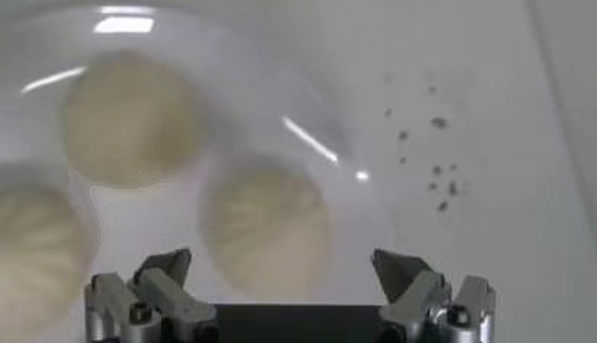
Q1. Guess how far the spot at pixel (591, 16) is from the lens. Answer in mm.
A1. 457

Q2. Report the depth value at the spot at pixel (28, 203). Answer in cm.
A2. 23.1

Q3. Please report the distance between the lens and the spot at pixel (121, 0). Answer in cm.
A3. 31.7

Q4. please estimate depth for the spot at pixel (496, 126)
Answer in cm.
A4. 44.1

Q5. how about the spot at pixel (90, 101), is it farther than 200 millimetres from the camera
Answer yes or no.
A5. yes

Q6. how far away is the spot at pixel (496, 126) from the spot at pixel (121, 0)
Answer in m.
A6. 0.328

